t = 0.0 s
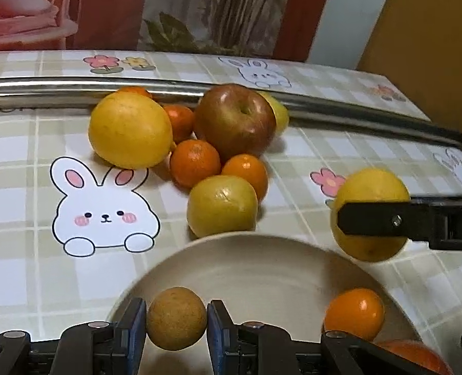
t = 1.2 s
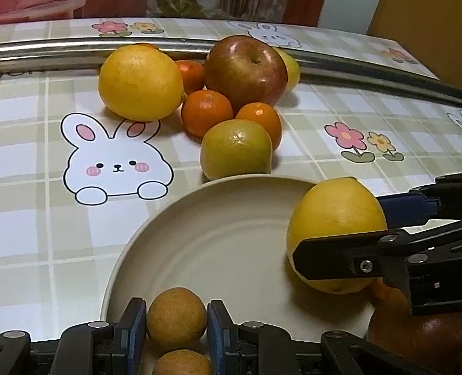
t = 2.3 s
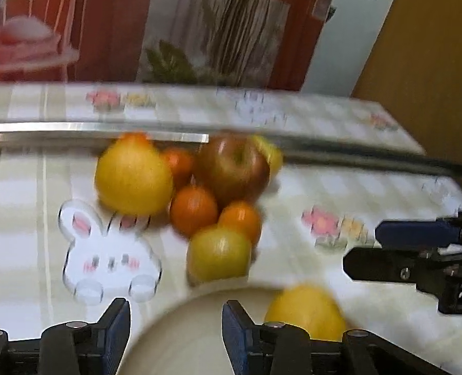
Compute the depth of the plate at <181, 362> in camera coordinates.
roughly 0.215 meters
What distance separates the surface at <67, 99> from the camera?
roughly 0.413 meters
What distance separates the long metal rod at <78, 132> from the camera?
roughly 0.330 meters
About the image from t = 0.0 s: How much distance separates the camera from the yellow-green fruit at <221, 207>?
roughly 0.233 meters
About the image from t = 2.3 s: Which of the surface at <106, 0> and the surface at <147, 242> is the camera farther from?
the surface at <106, 0>
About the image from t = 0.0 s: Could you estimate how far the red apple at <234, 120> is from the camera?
roughly 0.281 meters
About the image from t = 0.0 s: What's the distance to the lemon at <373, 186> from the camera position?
roughly 0.212 meters
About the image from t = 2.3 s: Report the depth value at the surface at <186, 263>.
roughly 0.285 meters
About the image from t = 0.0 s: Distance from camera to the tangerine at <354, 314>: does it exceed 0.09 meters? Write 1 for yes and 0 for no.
1
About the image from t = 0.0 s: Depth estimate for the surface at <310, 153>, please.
roughly 0.378 meters
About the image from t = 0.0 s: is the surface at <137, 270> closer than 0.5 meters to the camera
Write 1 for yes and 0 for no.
1
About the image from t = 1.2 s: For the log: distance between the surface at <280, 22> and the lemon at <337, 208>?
roughly 0.670 meters
